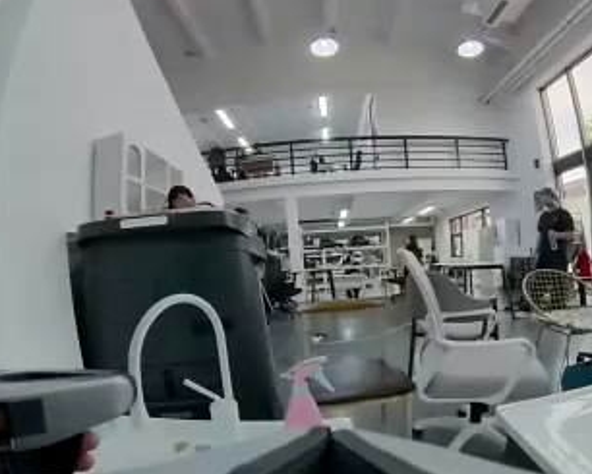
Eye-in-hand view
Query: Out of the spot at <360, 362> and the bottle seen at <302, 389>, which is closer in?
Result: It looks like the bottle seen at <302, 389> is nearer.
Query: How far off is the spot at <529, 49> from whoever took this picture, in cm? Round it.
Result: It's roughly 408 cm from the lens.
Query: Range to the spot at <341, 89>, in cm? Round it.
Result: Approximately 588 cm.
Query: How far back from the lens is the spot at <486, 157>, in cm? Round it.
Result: 568 cm.
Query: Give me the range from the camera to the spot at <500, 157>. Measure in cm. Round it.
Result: 564 cm or so.
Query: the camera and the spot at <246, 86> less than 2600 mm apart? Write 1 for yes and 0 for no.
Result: 0
